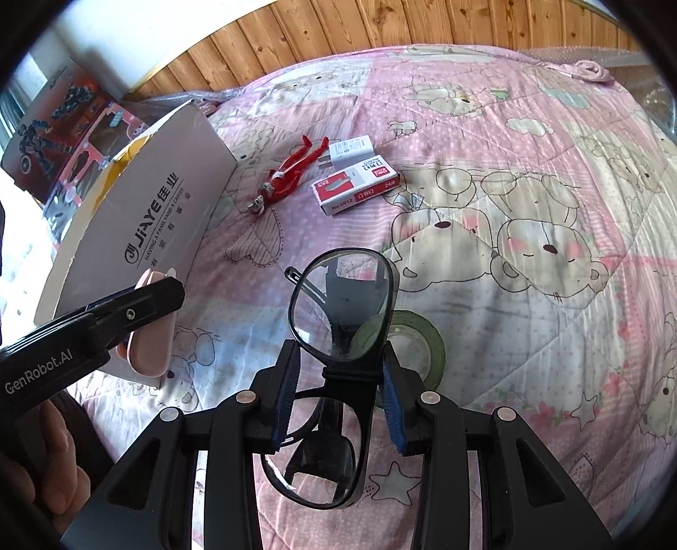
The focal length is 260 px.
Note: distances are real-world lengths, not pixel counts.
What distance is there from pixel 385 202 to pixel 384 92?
24.1 centimetres

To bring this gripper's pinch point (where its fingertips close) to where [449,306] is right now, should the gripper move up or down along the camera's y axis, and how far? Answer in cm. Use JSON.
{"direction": "up", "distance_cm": 1.9}

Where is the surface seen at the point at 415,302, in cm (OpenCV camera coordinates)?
(5.2, 1.5, 16.2)

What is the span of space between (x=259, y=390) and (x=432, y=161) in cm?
23.2

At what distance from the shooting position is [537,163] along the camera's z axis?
179 millimetres

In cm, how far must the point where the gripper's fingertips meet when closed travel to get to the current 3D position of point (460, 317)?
8.0

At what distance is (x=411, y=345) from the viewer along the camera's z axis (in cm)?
12.4

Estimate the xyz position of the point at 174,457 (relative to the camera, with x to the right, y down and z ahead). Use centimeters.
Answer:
(-4.3, 4.7, 4.7)

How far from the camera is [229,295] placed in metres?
0.21

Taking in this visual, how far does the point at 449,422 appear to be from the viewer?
0.06m

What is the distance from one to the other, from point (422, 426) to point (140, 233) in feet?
0.82

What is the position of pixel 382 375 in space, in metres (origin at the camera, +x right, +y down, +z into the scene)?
(0.020, 0.040, 0.104)

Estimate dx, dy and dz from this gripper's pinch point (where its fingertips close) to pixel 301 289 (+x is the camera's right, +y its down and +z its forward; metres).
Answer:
(-0.019, -0.031, 0.005)

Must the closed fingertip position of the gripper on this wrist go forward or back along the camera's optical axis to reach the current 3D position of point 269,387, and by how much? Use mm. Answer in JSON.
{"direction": "back", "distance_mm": 46}

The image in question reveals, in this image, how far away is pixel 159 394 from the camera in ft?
0.61

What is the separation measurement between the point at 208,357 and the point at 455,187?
251 mm

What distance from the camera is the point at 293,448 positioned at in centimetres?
9.3

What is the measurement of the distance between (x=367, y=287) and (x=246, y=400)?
0.261 ft

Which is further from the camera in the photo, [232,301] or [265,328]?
[232,301]

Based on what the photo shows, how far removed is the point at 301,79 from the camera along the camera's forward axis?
0.44m

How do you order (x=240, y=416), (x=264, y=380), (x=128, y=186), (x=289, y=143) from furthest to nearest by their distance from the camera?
1. (x=289, y=143)
2. (x=128, y=186)
3. (x=264, y=380)
4. (x=240, y=416)

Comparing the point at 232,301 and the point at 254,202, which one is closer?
the point at 232,301

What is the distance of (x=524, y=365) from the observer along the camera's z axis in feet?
0.39

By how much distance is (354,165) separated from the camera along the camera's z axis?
22.1cm

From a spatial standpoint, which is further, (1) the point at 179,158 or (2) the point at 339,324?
(1) the point at 179,158

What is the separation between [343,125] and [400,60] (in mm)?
286

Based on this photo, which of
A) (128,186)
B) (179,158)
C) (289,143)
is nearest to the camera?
(128,186)
